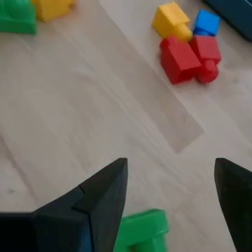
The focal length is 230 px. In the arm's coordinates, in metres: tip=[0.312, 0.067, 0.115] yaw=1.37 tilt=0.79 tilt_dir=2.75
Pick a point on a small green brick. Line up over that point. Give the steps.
Small green brick: at (141, 229)
Going straight down, the gripper lands at: (136, 198)
Gap right in the image ≈ 0.001 m
Gap up in the image ≈ -0.029 m
Image right, in the arm's axes = (cos(yaw), sin(yaw)) = (cos(1.37), sin(1.37)) = (0.199, 0.980)
Image up, in the arm's axes = (-sin(yaw), cos(yaw)) = (-0.980, 0.199)
Move = gap right × image right + gap up × image up = 0.001 × (0.199, 0.980) + (-0.029) × (-0.980, 0.199) = (0.029, -0.005) m
Target = tip + move = (0.312, 0.067) + (0.029, -0.005) = (0.341, 0.062) m
Length of the move = √(0.029² + (-0.005)²) = 0.029 m
Already lined up (within 0.02 m)? 0.029 ≥ 0.02, so no
